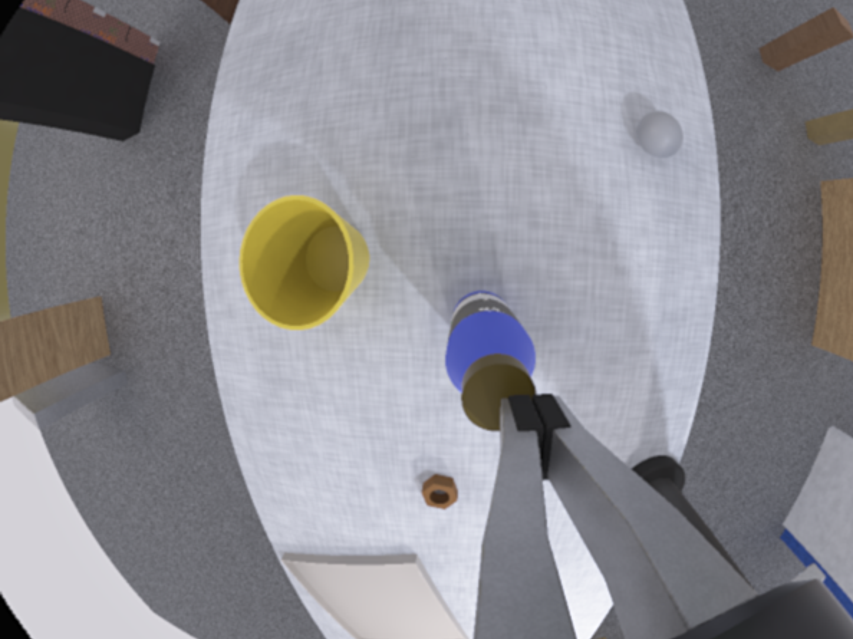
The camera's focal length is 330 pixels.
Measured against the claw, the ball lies right.
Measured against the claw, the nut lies left.
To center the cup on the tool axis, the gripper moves 6.4 inches left and 2.3 inches up.
